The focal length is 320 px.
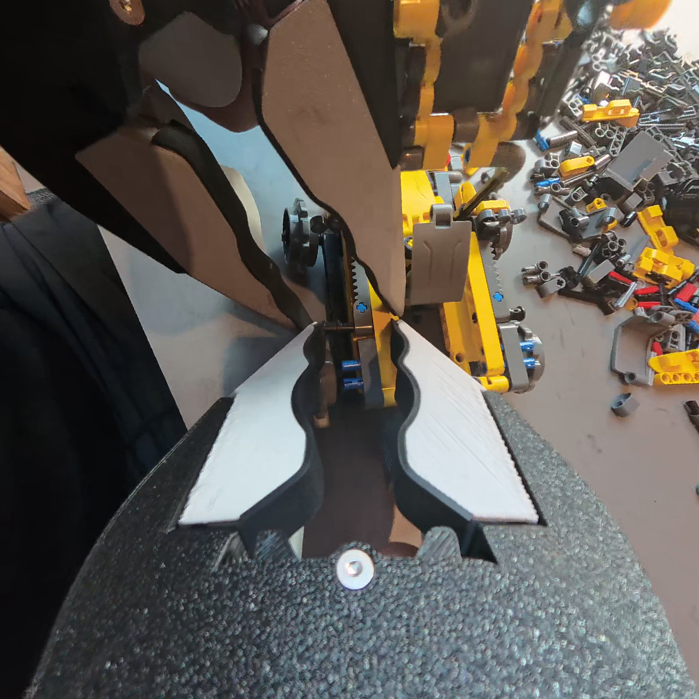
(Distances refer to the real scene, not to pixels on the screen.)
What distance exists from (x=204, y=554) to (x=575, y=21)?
0.460 feet

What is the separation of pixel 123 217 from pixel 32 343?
0.213m

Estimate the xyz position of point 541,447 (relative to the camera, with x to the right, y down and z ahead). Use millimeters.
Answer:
(47, 24, 77)

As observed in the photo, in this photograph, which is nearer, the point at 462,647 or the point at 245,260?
the point at 462,647

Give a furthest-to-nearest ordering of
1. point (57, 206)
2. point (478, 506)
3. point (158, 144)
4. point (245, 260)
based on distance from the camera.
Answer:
point (57, 206)
point (245, 260)
point (158, 144)
point (478, 506)

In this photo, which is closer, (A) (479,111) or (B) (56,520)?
(A) (479,111)

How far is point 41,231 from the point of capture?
0.970 feet

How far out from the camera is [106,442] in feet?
0.802

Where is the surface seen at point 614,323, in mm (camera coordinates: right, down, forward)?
(179, -17, 214)

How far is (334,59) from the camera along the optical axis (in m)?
0.079

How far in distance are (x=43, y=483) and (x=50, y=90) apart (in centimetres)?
21.6

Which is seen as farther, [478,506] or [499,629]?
[478,506]

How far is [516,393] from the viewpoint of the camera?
0.196m

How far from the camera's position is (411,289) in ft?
0.451

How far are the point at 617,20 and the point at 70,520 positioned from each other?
32.3 centimetres

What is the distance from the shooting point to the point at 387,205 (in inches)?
4.12

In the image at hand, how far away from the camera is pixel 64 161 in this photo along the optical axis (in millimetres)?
87

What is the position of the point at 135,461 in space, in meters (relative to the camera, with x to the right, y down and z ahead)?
(-0.167, 0.089, 0.256)

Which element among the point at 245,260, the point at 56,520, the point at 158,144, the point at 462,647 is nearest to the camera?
the point at 462,647

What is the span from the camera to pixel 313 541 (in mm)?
167

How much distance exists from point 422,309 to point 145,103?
127mm

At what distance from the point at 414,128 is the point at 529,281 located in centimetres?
15.2

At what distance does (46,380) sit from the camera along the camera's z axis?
0.751 feet
